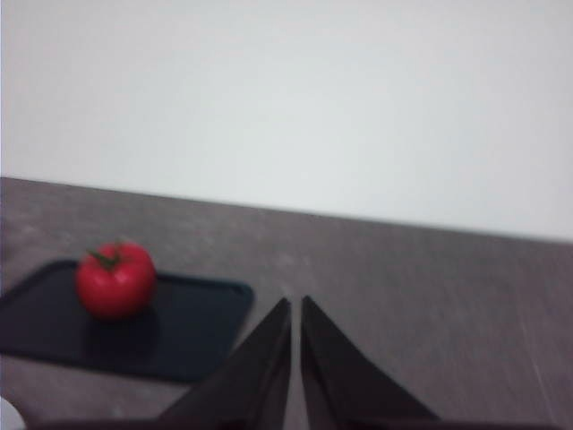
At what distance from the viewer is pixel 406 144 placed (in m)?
0.675

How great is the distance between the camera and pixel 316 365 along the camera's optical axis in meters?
0.089

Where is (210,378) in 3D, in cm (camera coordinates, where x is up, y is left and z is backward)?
(-3.2, 1.6, -7.9)

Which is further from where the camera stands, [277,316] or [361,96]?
[361,96]

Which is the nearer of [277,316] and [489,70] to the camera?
[277,316]

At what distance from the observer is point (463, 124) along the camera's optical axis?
0.652m

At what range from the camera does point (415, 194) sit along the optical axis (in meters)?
0.704

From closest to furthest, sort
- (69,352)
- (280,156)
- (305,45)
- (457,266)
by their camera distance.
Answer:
(69,352) < (457,266) < (305,45) < (280,156)

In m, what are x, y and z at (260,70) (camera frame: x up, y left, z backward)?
(0.236, 0.054, -0.666)

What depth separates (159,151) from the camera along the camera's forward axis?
29.29 inches

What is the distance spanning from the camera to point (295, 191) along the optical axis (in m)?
0.734

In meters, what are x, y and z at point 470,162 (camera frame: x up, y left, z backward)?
(0.085, -0.293, -0.672)

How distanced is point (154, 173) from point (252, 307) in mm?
410

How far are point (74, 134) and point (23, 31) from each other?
0.189m

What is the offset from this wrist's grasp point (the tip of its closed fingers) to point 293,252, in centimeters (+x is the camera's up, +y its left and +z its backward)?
(-2.8, 0.2, -47.7)

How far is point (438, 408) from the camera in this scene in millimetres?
349

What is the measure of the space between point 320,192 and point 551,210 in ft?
1.269

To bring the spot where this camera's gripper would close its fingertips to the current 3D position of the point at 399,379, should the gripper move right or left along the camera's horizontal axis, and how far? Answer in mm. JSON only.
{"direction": "right", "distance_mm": 98}

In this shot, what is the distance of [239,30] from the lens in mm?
649

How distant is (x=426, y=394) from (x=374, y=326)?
98mm

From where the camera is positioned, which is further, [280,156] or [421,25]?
[280,156]

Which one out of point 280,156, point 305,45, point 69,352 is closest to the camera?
point 69,352

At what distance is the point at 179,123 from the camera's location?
2.360 ft

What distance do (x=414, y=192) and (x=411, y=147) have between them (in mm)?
79

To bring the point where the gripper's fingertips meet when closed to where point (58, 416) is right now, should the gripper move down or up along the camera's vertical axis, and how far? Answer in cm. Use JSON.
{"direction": "down", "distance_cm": 12.9}

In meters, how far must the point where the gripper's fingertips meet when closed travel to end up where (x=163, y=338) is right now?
0.321

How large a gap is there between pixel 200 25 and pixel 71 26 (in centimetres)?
23.0
